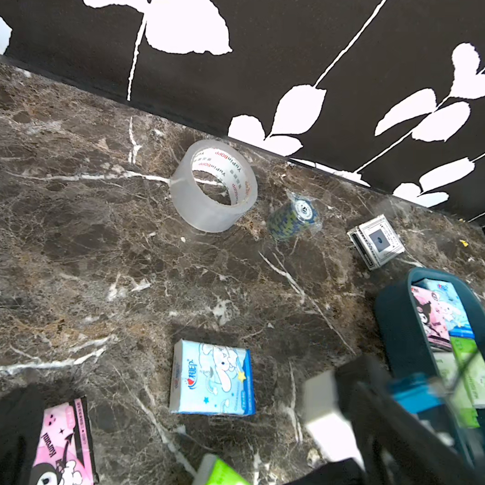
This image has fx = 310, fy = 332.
From the hand camera, give the pink pack seen at (64, 469)'s vertical offset from the gripper centerline. [inches] -> 5.3 inches down.
How far must the arm move sideways so the gripper is aligned with the small blue-green roll seen at (294, 217) in inches? -> 4.5 inches right.
How far ahead of the fingertips is the tape roll seen at (211, 156), measured along the gripper's pointing direction in inches? -> 12.8 inches.
Would you say the box seen at (211, 382) is less than 17 inches from the gripper's fingertips? Answer yes or no. -> Yes.
find the forward offset of the pink pack seen at (64, 469) from the fingertips along the tool axis
[inches] -> 2.0 inches.
How far should I advance the hand so its fingertips are level with the small blue-green roll seen at (294, 217) in inches? -> 11.2 inches.
